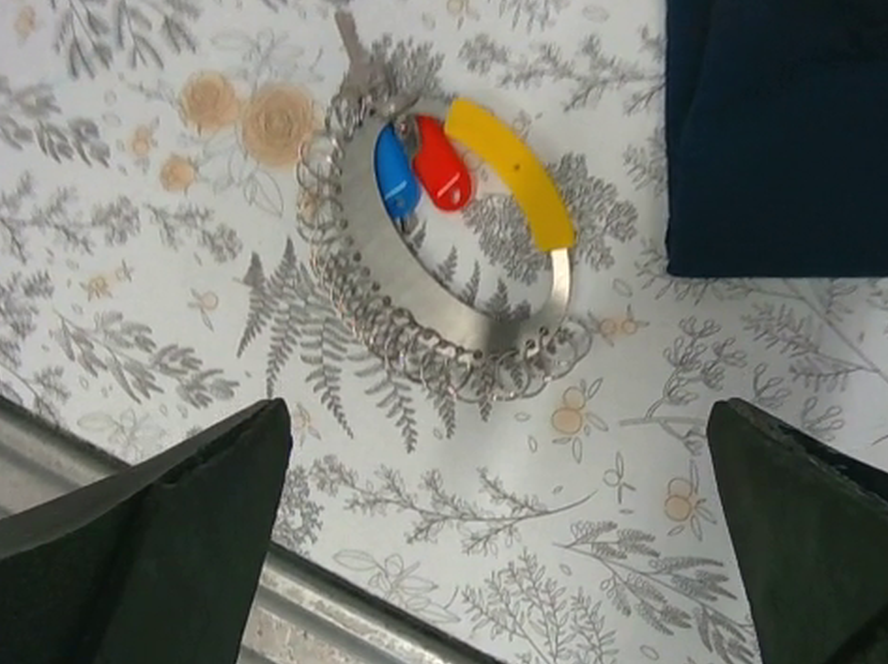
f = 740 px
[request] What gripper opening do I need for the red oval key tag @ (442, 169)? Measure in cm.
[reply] Just about 2.1 centimetres.
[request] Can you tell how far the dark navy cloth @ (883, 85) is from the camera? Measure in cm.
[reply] 25.6 centimetres from the camera.
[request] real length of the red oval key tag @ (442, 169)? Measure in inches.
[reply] Roughly 1.6 inches at its longest.
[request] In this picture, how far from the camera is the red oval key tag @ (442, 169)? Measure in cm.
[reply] 32.2 centimetres from the camera.
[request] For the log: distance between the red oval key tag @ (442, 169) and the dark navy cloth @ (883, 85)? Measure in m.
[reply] About 0.174 metres apart.
